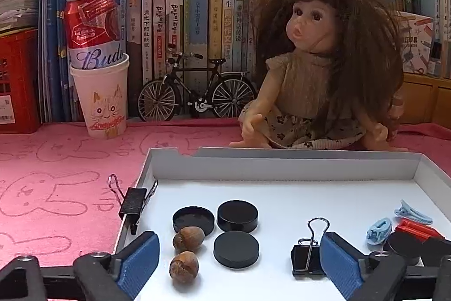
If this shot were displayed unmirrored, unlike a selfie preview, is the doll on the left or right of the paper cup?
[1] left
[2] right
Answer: 2
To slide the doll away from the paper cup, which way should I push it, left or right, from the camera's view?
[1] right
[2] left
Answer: 1
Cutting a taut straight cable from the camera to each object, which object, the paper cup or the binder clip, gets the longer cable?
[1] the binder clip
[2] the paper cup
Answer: 2
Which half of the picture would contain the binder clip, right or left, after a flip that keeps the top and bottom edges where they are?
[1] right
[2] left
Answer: 2
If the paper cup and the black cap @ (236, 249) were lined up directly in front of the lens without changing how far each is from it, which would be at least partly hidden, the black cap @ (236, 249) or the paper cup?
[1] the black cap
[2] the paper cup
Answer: 2
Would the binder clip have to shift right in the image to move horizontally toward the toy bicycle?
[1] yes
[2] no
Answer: 2
